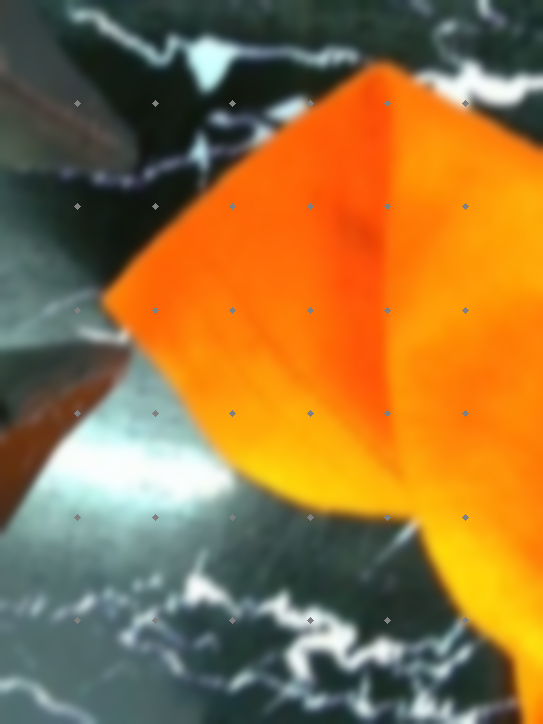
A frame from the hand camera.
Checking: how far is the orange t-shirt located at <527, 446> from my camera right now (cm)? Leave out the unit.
12.6
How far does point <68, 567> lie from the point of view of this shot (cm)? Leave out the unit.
17.8
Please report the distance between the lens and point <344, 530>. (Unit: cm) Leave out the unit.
16.8
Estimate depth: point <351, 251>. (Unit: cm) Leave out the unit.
14.1
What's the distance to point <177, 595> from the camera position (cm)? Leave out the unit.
17.7
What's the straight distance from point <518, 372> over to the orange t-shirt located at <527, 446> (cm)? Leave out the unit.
1.1
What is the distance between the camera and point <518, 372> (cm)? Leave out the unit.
13.0
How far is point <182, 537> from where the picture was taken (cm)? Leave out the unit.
17.2
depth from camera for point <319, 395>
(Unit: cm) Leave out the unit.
13.8
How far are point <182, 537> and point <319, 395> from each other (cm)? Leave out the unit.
5.0
